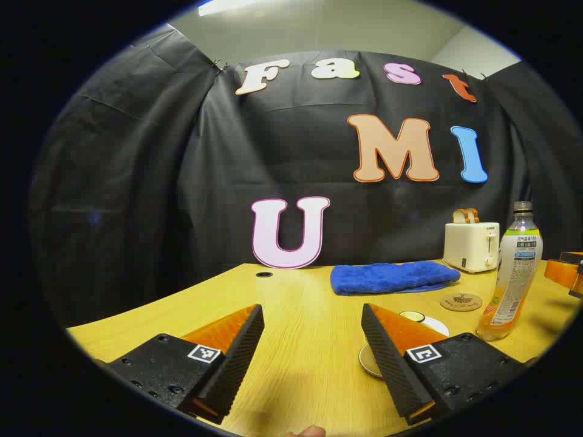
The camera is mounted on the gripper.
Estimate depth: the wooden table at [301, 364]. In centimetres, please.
15.4
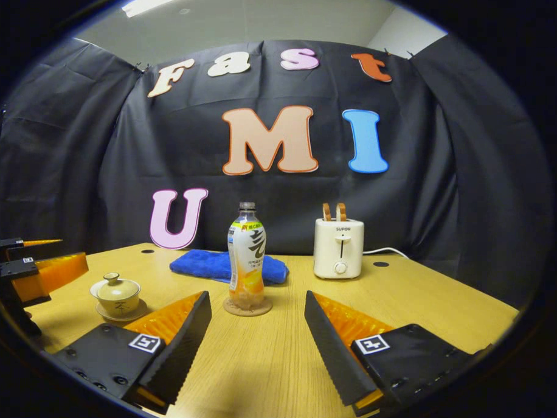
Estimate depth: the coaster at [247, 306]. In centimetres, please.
29.4
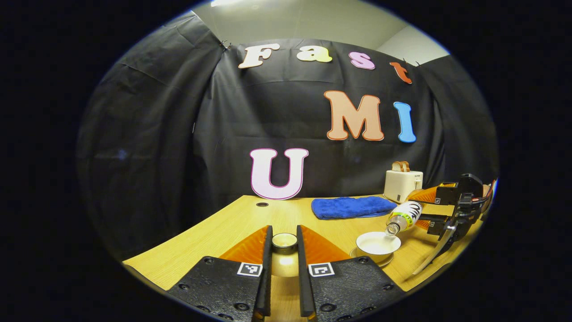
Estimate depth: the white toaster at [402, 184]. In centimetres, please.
45.0
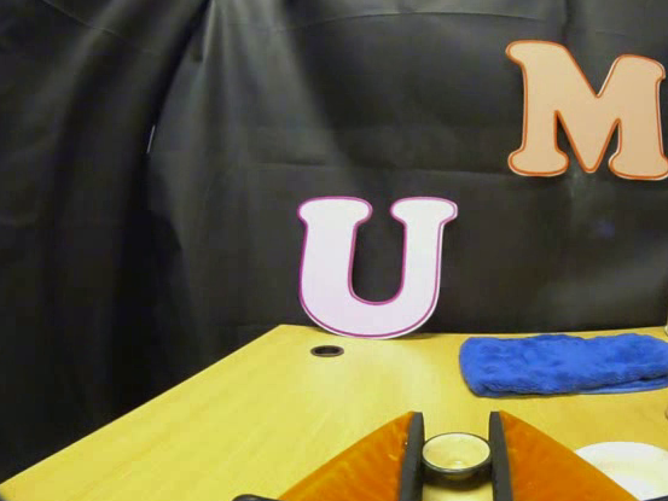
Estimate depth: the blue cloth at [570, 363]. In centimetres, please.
39.0
